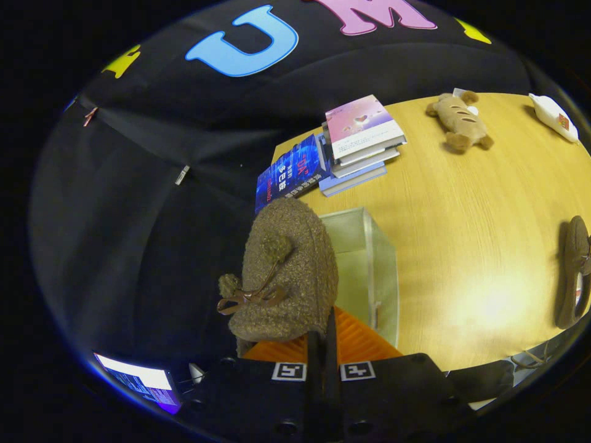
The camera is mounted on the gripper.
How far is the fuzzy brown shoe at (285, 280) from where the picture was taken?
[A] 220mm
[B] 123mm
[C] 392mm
B

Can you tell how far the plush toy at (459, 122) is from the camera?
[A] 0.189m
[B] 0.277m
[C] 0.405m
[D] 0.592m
B

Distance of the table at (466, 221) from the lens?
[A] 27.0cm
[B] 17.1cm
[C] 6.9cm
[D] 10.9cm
A

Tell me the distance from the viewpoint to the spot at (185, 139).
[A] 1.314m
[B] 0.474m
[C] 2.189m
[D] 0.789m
D

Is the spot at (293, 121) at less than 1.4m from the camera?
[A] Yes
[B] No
A

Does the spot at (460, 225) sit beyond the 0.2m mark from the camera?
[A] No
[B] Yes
B

